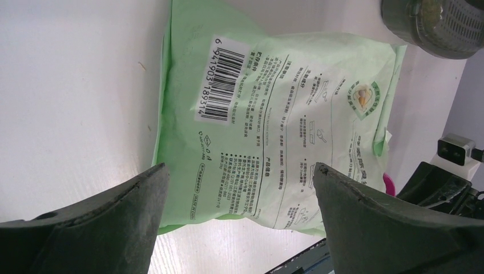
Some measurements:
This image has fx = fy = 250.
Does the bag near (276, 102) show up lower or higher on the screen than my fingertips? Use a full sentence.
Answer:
In the picture, the bag near (276, 102) appears higher than the fingertips.
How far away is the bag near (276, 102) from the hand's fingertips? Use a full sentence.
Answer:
Distance from the claw tips to the bag near (276, 102) is estimated at 103mm.
